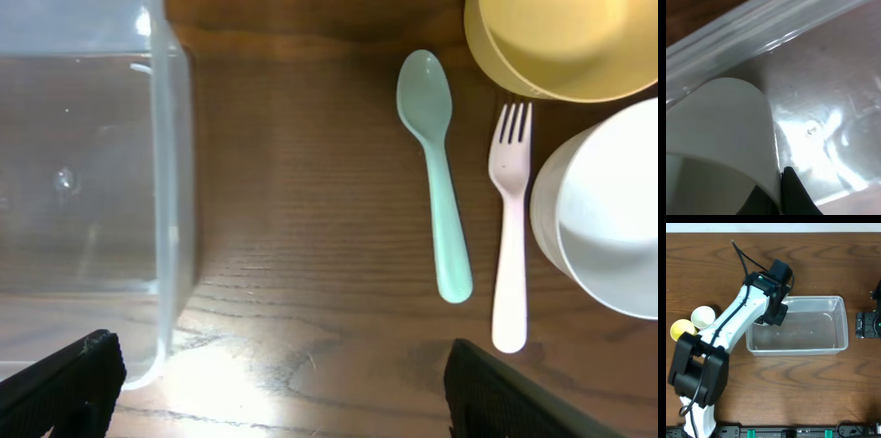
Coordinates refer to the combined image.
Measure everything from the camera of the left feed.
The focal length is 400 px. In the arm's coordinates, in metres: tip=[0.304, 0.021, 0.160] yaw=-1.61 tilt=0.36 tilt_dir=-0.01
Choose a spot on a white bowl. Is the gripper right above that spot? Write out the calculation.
White bowl: pixel (618, 211)
Spot straight below the gripper: (283, 256)
Gap right in the picture ≈ 0.216 m
Gap up in the picture ≈ 0.031 m
Picture right, in the arm's axes = (cos(yaw), sin(yaw)) = (cos(-1.61), sin(-1.61)) = (-0.039, -0.999)
Picture up, in the arm's axes = (-sin(yaw), cos(yaw)) = (0.999, -0.039)
Move = gap right · picture right + gap up · picture up = 0.216 · (-0.039, -0.999) + 0.031 · (0.999, -0.039) = (0.023, -0.217) m
Goal = tip + move = (0.304, 0.021) + (0.023, -0.217) = (0.327, -0.196) m
Distance to move = √(0.023² + (-0.217)²) = 0.218 m
Lined up (within 0.02 m)? 0.218 ≥ 0.02, so no
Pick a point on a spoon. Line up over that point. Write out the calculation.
Spoon: pixel (438, 173)
Spot straight below the gripper: (283, 256)
Gap right in the picture ≈ 0.099 m
Gap up in the picture ≈ 0.055 m
Picture right, in the arm's axes = (cos(yaw), sin(yaw)) = (cos(-1.61), sin(-1.61)) = (-0.039, -0.999)
Picture up, in the arm's axes = (-sin(yaw), cos(yaw)) = (0.999, -0.039)
Move = gap right · picture right + gap up · picture up = 0.099 · (-0.039, -0.999) + 0.055 · (0.999, -0.039) = (0.051, -0.101) m
Goal = tip + move = (0.304, 0.021) + (0.051, -0.101) = (0.355, -0.080) m
Distance to move = √(0.051² + (-0.101)²) = 0.113 m
Lined up to begin with (within 0.02 m)? 0.113 ≥ 0.02, so no
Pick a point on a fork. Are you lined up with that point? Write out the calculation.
Fork: pixel (511, 223)
Spot straight below the gripper: (283, 256)
Gap right in the picture ≈ 0.147 m
Gap up in the picture ≈ 0.024 m
Picture right, in the arm's axes = (cos(yaw), sin(yaw)) = (cos(-1.61), sin(-1.61)) = (-0.039, -0.999)
Picture up, in the arm's axes = (-sin(yaw), cos(yaw)) = (0.999, -0.039)
Move = gap right · picture right + gap up · picture up = 0.147 · (-0.039, -0.999) + 0.024 · (0.999, -0.039) = (0.018, -0.148) m
Goal = tip + move = (0.304, 0.021) + (0.018, -0.148) = (0.322, -0.127) m
Distance to move = √(0.018² + (-0.148)²) = 0.149 m
Lined up (within 0.02 m)? 0.149 ≥ 0.02, so no
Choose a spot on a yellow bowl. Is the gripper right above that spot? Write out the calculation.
Yellow bowl: pixel (566, 45)
Spot straight below the gripper: (283, 256)
Gap right in the picture ≈ 0.177 m
Gap up in the picture ≈ 0.135 m
Picture right, in the arm's axes = (cos(yaw), sin(yaw)) = (cos(-1.61), sin(-1.61)) = (-0.039, -0.999)
Picture up, in the arm's axes = (-sin(yaw), cos(yaw)) = (0.999, -0.039)
Move = gap right · picture right + gap up · picture up = 0.177 · (-0.039, -0.999) + 0.135 · (0.999, -0.039) = (0.128, -0.182) m
Goal = tip + move = (0.304, 0.021) + (0.128, -0.182) = (0.432, -0.161) m
Distance to move = √(0.128² + (-0.182)²) = 0.223 m
Lined up (within 0.02 m)? 0.223 ≥ 0.02, so no
